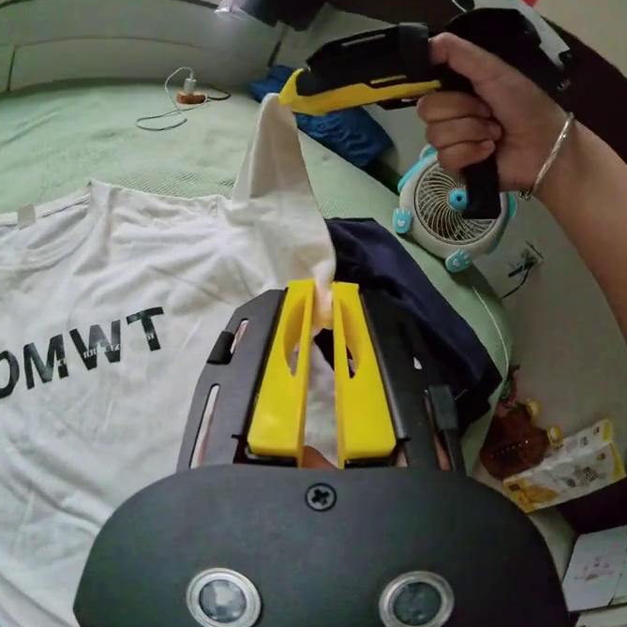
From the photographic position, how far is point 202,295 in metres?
0.270

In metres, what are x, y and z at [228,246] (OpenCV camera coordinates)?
(-0.101, -0.077, 0.295)

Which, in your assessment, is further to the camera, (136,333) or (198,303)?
(198,303)

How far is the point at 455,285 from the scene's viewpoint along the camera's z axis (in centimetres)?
59.9

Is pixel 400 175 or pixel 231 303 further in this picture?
pixel 400 175

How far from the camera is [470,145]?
13.4 cm

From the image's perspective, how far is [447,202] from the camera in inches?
21.63

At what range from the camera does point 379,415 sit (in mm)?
71

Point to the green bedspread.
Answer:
(60,131)

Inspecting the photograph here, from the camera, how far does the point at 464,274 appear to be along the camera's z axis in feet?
2.179

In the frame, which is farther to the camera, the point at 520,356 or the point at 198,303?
the point at 520,356

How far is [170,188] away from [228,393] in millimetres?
434

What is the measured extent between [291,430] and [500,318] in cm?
78.8

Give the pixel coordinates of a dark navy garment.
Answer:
(416, 310)

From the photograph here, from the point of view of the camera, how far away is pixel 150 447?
0.176 meters

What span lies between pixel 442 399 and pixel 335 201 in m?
0.607

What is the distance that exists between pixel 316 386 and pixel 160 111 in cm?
87.0

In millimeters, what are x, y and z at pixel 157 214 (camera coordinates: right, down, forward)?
(-221, -137, 319)

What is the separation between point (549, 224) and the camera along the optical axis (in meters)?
0.643
